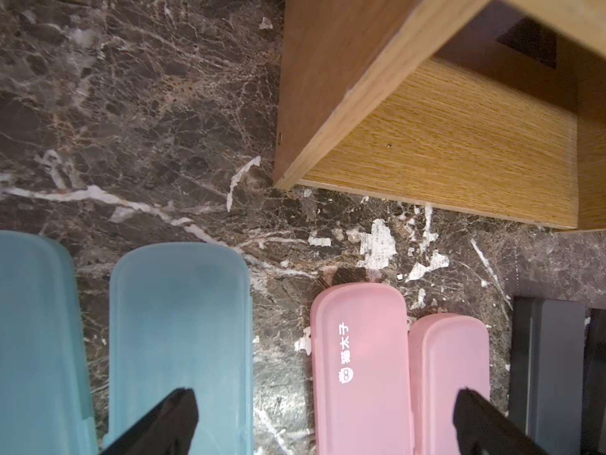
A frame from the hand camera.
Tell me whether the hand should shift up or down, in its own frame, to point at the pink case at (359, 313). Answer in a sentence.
In the gripper's own frame, pointing straight at the pink case at (359, 313) requires the gripper to move down.
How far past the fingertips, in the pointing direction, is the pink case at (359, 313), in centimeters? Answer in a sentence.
Moving straight along its axis, the tool tip reaches the level of the pink case at (359, 313) after 9.5 centimeters.
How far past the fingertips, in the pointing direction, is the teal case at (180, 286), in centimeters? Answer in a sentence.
Moving straight along its axis, the tool tip reaches the level of the teal case at (180, 286) after 7.3 centimeters.
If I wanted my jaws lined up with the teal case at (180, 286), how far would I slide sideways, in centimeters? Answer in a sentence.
Relative to the jaws, the side-to-side position of the teal case at (180, 286) is 8.4 centimeters to the left.
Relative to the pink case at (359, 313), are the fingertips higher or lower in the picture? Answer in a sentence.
In the picture, the fingertips appear lower than the pink case at (359, 313).
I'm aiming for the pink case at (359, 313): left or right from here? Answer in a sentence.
To center on the pink case at (359, 313), the arm must translate right.
